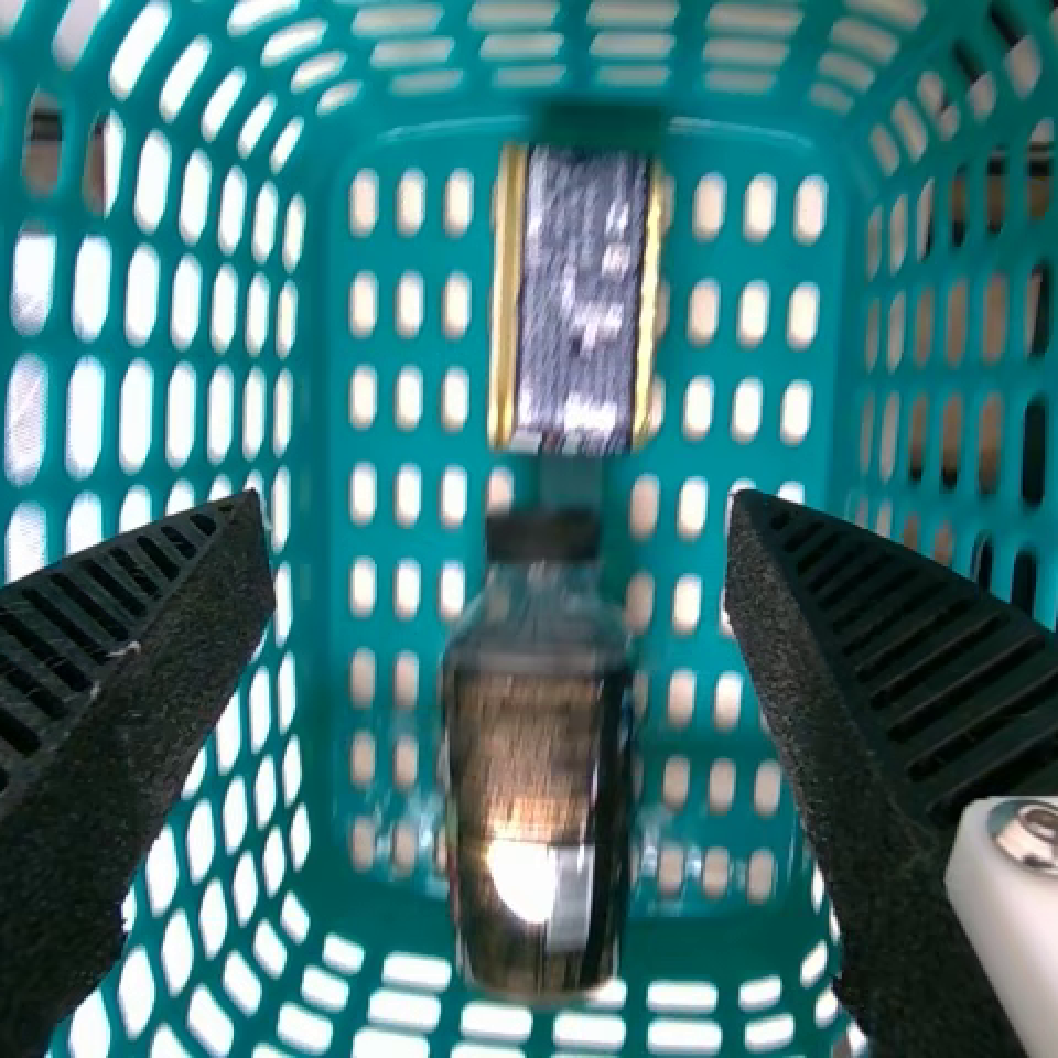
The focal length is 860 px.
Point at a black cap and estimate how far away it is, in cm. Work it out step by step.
Pixel: (519, 534)
Edges: (486, 535), (598, 535)
Apparent size = 598 - 486 = 112 px
Real size: about 3.7 cm
Depth = focal length * real size / apparent size = 860 * 3.7 / 112 = 28.4 cm
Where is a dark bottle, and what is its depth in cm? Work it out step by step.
Pixel: (538, 715)
Edges: (536, 512), (536, 999)
Apparent size = 999 - 512 = 487 px
Real size: about 16.1 cm
Depth = focal length * real size / apparent size = 860 * 16.1 / 487 = 28.4 cm
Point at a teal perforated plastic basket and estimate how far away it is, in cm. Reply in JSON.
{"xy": [944, 214], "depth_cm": 23.6}
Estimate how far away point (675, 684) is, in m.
0.338
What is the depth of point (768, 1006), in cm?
31.2
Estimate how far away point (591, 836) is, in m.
0.275
